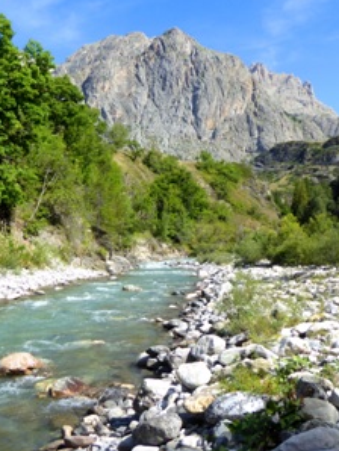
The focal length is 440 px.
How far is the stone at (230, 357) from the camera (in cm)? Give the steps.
Edge pixels: (217, 363), (243, 348)
True span ≈ 43.7 cm
Span in the image = √((243 − 217)² + (363 − 348)²) = 30 px
Depth = focal length × true span / span in the image = 440 × 43.7 / 30 = 640.9 cm
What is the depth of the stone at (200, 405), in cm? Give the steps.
Edge pixels: (182, 405), (213, 401)
True span ≈ 32.7 cm
Span in the image = √((213 − 182)² + (405 − 401)²) = 31 px
Depth = focal length × true span / span in the image = 440 × 32.7 / 31 = 464.1 cm
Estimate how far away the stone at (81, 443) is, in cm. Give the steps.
Edge pixels: (63, 443), (95, 441)
True span ≈ 32.9 cm
Span in the image = √((95 − 63)² + (443 − 441)²) = 32 px
Depth = focal length × true span / span in the image = 440 × 32.9 / 32 = 452.4 cm
